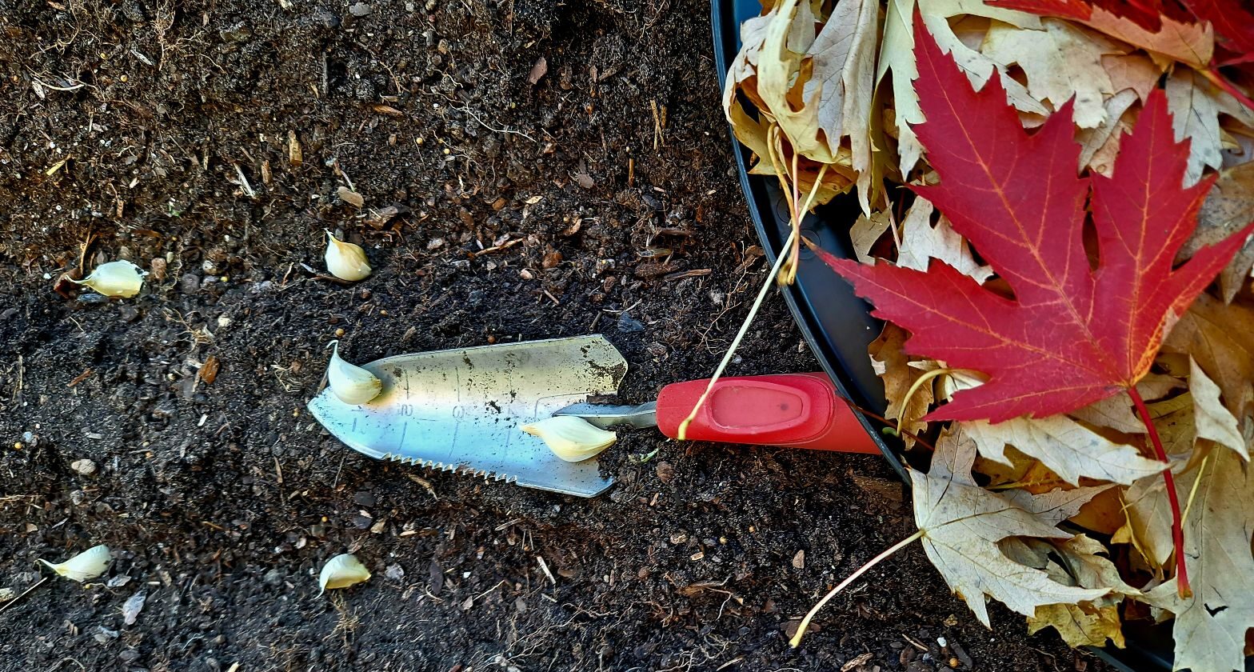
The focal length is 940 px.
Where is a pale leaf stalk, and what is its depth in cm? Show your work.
Position in the image: (768, 278)
Edges: (684, 440), (824, 165)
Size in pixels = √((824 - 684)² + (440 - 165)²) = 309 px
Real size ≈ 11.4 cm
Distance from the camera = focal length × real size / size in pixels = 940 × 11.4 / 309 = 34.7 cm
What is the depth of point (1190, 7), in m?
0.297
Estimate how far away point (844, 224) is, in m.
0.362
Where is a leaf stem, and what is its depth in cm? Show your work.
Position in the image: (1170, 493)
Edges: (1135, 385), (1190, 594)
Size in pixels = √((1190 - 1135)² + (594 - 385)²) = 216 px
Real size ≈ 7.4 cm
Distance from the camera = focal length × real size / size in pixels = 940 × 7.4 / 216 = 32.2 cm
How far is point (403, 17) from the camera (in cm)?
46.8
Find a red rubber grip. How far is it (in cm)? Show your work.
Position in the image: (765, 414)
Edges: (657, 404), (860, 424)
Size in pixels = √((860 - 657)² + (424 - 404)²) = 204 px
Real size ≈ 8.8 cm
Distance from the camera = focal length × real size / size in pixels = 940 × 8.8 / 204 = 40.5 cm
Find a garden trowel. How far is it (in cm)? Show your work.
Position in the image: (565, 382)
Edges: (309, 406), (856, 417)
Size in pixels = √((856 - 309)² + (417 - 406)²) = 547 px
Real size ≈ 27.0 cm
Distance from the camera = focal length × real size / size in pixels = 940 × 27.0 / 547 = 46.4 cm
